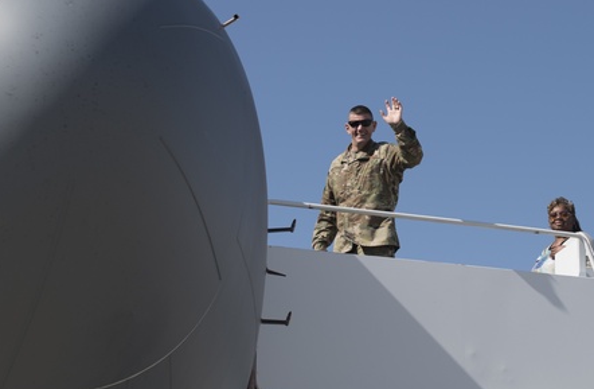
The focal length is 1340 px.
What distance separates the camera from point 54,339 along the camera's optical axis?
148 inches

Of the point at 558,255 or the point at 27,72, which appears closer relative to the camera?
the point at 27,72

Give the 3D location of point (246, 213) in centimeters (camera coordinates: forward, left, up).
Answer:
(431, 16, -6)

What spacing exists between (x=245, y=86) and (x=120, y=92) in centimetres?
83

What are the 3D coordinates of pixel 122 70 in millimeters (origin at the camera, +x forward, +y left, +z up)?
(3806, 489, 349)

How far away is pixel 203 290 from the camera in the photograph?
4.08m

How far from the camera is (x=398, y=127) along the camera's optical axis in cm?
1015

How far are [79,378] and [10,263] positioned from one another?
1.43 feet

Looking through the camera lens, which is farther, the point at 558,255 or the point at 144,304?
the point at 558,255

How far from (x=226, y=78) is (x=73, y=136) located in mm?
766

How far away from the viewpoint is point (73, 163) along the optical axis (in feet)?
12.0

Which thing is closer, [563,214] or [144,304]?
[144,304]

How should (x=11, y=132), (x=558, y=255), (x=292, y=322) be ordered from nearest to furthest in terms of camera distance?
(x=11, y=132)
(x=292, y=322)
(x=558, y=255)

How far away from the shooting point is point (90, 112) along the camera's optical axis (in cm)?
370

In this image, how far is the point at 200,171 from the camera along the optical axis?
3.98m

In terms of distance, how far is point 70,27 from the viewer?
381cm

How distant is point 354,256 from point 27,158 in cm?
595

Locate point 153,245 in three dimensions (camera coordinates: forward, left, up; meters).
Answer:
(3.83, 0.40, -0.14)

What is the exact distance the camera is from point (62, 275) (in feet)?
12.2

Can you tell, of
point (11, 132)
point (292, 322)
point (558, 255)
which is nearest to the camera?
point (11, 132)

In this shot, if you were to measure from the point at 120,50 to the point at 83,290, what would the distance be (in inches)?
26.9

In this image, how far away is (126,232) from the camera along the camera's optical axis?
3.76 meters

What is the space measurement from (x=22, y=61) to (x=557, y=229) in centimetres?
834
